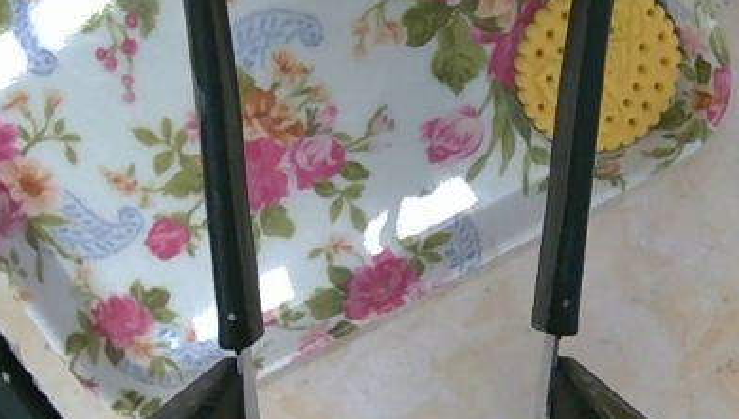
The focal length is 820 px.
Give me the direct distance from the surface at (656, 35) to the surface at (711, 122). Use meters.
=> 0.030 meters
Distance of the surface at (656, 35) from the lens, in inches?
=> 9.3 inches
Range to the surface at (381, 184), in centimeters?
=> 24.9 centimeters
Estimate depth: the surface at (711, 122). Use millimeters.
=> 234 millimeters
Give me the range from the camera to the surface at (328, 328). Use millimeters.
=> 248 millimeters
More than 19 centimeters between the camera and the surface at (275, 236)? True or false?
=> true
